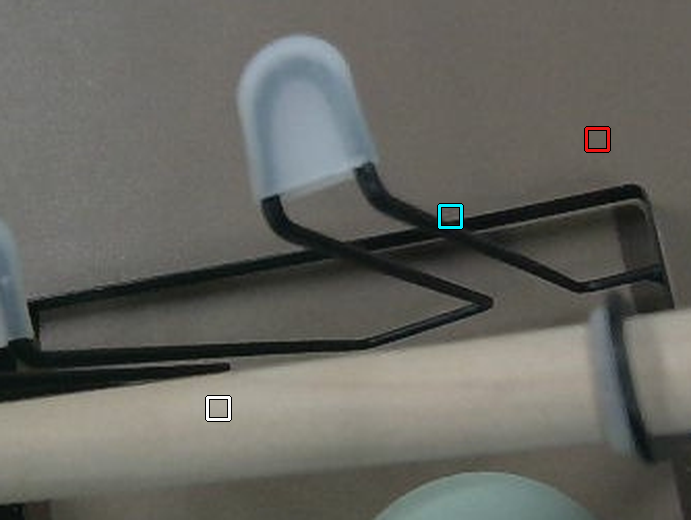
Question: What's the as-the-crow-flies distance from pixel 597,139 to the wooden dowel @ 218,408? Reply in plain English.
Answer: The estimated distance from the wooden dowel @ 218,408 to pixel 597,139 is 8 inches.

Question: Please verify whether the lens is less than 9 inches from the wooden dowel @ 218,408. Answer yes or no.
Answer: Yes.

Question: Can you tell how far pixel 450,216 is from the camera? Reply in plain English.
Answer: In this image, the depth of pixel 450,216 is roughly 12 inches.

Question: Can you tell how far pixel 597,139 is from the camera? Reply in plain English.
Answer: In camera coordinates, pixel 597,139 has a depth of 12 inches.

